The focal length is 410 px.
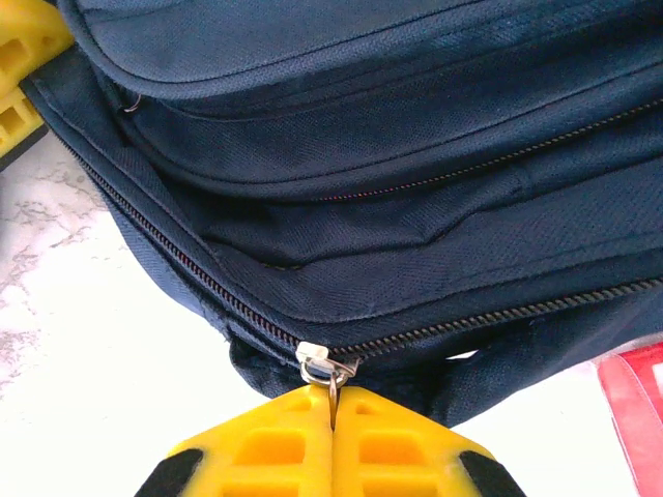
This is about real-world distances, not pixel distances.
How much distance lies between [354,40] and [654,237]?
0.283 feet

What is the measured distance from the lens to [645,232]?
0.317 feet

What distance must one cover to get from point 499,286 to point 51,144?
246mm

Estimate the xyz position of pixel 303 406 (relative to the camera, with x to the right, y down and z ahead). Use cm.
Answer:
(-0.6, 3.1, 8.1)

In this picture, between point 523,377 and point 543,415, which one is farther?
point 543,415

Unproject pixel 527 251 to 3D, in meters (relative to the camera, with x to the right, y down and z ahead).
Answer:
(0.049, 0.000, 0.101)

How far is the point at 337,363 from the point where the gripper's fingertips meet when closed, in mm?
10

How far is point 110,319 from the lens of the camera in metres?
0.21

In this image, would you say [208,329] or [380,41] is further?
[208,329]

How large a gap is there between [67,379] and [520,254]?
0.23 meters

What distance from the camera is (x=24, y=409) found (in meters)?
0.22

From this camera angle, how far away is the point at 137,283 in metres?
0.21

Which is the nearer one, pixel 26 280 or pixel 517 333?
pixel 517 333

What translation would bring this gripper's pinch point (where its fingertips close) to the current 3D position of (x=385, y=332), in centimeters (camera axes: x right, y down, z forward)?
(1.3, -1.6, 0.7)

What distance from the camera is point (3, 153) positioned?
0.15m

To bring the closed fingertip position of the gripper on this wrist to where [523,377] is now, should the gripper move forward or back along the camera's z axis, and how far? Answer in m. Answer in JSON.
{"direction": "forward", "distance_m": 0.035}

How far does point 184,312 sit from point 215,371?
0.108 ft

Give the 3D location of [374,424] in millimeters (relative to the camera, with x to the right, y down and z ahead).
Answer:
(8, 31, 72)

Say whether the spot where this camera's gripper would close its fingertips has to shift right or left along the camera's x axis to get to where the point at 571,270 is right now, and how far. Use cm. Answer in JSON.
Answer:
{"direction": "right", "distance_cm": 5.9}

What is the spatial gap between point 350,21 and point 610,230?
0.271 feet

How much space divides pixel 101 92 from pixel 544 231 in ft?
0.49

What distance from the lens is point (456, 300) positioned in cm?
10.2

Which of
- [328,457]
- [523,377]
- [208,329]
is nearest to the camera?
[328,457]

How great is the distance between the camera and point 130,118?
13.7cm

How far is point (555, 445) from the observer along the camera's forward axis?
15.9 centimetres

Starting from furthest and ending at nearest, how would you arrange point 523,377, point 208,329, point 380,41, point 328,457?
point 208,329, point 523,377, point 380,41, point 328,457

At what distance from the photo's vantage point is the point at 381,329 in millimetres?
100
